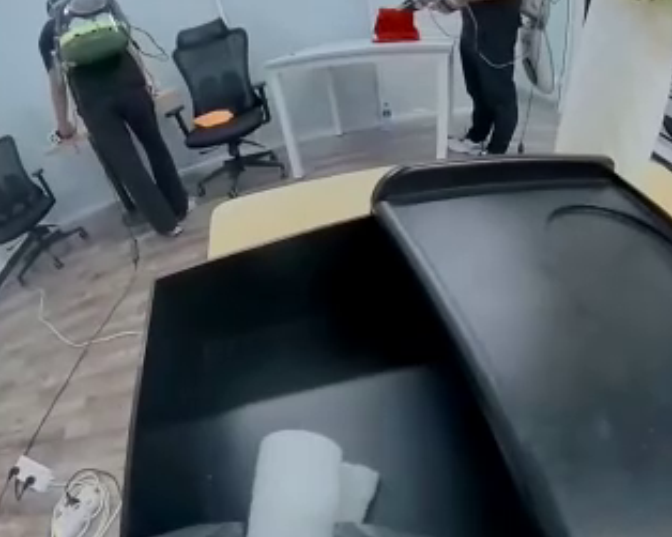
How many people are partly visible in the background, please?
Two people are partly visible.
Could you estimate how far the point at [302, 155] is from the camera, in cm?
~250.8 cm.
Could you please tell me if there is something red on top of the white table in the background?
Yes, there is a red object on the white table.
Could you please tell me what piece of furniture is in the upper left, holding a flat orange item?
It is a black office chair.
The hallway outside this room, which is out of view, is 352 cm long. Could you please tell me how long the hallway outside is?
352 cm
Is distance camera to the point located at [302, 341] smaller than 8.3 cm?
No.
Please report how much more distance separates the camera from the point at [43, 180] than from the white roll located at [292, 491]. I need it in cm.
~178.1 cm.
